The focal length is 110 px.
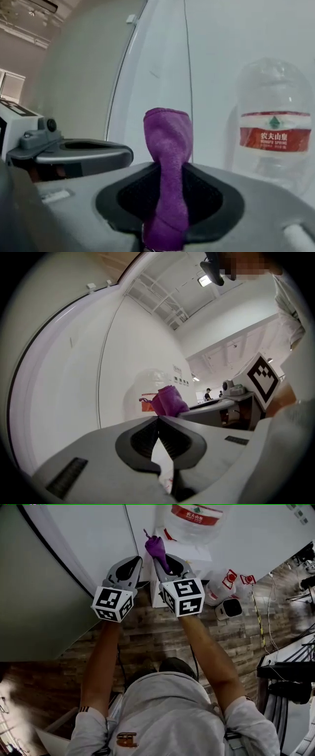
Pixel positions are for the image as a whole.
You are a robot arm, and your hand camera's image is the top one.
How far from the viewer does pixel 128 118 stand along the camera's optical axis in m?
0.538

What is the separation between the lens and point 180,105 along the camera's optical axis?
599 mm

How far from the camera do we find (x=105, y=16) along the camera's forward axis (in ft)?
1.709

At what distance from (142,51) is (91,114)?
0.445m

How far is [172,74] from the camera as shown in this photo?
2.082ft

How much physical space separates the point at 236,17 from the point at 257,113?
755 millimetres

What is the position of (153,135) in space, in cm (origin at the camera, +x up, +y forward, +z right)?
(-1.0, 11.6, -0.4)

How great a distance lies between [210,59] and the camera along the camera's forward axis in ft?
1.636

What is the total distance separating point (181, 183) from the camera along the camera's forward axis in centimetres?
10.4

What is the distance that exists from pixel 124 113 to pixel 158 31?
0.648 m

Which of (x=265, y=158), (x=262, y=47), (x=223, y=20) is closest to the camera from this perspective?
(x=265, y=158)

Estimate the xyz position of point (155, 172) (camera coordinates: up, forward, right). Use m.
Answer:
(-0.043, 0.098, -0.003)

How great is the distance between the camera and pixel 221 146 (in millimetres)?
466

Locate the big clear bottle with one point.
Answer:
(276, 122)

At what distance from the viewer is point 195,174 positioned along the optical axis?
8.2 cm

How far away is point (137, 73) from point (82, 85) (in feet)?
1.068

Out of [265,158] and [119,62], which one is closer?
[265,158]

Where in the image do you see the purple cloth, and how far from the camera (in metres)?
(167,160), 0.103 metres

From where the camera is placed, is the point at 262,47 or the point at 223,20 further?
the point at 223,20
